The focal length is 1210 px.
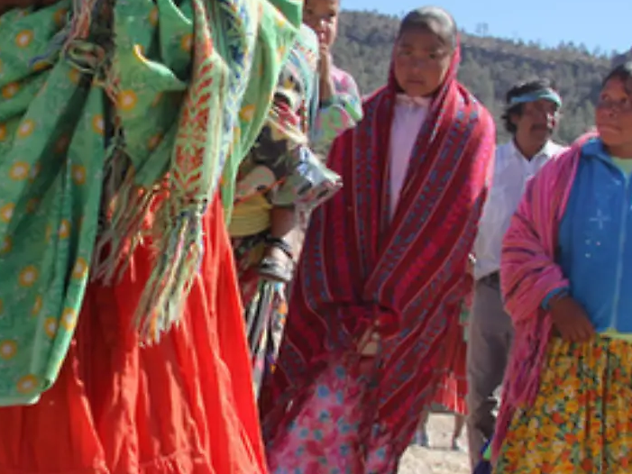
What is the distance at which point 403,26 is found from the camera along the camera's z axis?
198 inches

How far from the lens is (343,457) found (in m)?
4.77

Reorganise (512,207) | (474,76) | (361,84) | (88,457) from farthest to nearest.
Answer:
(474,76), (361,84), (512,207), (88,457)

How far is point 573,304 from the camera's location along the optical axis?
4982mm

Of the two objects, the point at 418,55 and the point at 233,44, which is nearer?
the point at 233,44

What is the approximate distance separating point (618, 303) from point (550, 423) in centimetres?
54

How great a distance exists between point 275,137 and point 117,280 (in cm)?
109

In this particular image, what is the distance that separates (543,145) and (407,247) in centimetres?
287

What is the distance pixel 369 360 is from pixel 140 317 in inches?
102

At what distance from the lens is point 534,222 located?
17.1 feet

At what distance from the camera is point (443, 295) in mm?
4866

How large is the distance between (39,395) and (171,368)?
13.3 inches

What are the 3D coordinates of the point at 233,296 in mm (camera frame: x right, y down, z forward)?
(-190, 139, 2808)

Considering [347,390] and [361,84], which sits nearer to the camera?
[347,390]

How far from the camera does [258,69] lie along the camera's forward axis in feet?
8.14

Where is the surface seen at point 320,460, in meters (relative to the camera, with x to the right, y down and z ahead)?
(0.01, 0.87, 4.78)

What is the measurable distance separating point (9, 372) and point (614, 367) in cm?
331

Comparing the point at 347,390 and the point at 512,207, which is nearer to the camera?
the point at 347,390

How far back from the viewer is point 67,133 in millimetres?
2392

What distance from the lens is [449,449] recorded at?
9.87 m

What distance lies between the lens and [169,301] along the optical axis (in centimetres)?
241

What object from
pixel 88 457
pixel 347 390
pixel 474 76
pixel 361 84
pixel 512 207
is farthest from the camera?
pixel 474 76

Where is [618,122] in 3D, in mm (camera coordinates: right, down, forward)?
(1189, -463, 5125)
